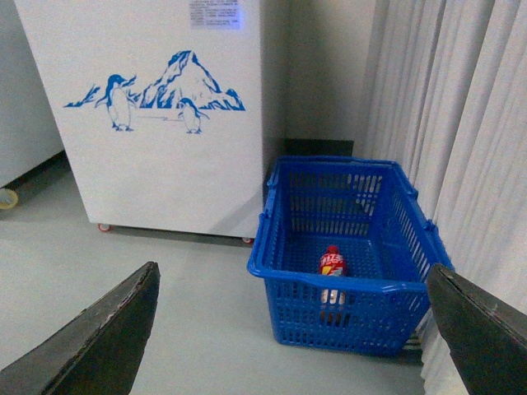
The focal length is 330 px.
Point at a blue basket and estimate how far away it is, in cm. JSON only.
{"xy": [356, 205], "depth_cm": 87.7}
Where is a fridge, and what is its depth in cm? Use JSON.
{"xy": [165, 90], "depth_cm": 69.1}
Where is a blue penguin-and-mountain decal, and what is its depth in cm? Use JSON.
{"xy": [185, 88], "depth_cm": 68.2}
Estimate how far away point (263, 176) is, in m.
0.772
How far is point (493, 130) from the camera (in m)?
0.443
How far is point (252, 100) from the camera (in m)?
0.681
